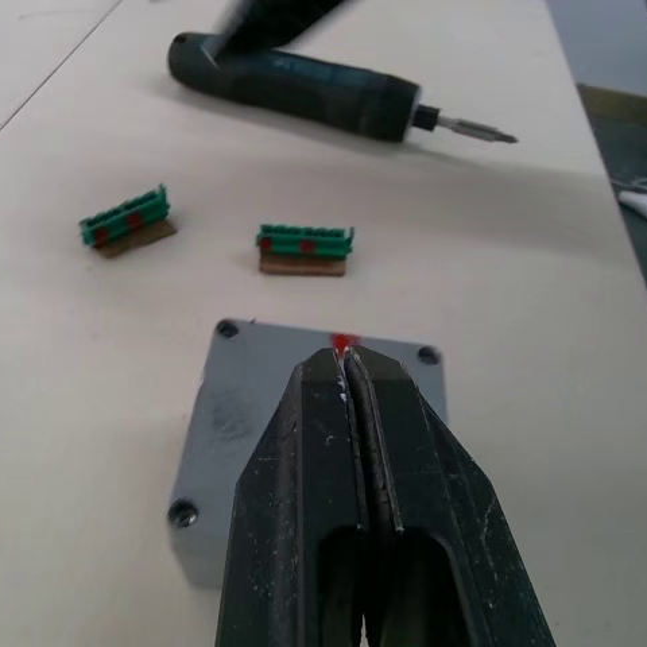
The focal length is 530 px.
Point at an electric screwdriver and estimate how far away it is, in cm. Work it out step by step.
Position in the image: (372, 104)
Endpoints: (169, 53), (517, 140)
Size in pixels = √((517 - 169)² + (140 - 53)²) = 359 px
Physical size ≈ 22.0 cm
Depth = focal length × physical size / size in pixels = 530 × 22.0 / 359 = 32.5 cm
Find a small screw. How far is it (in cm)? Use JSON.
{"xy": [183, 512], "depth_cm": 13.5}
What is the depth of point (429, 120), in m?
0.315
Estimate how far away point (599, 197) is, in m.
0.315
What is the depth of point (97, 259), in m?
0.252
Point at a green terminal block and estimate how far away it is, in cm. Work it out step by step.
Position in the image: (115, 223)
Endpoints: (83, 237), (166, 200)
Size in pixels = √((166 - 83)² + (237 - 200)²) = 91 px
Physical size ≈ 4.4 cm
Depth = focal length × physical size / size in pixels = 530 × 4.4 / 91 = 25.6 cm
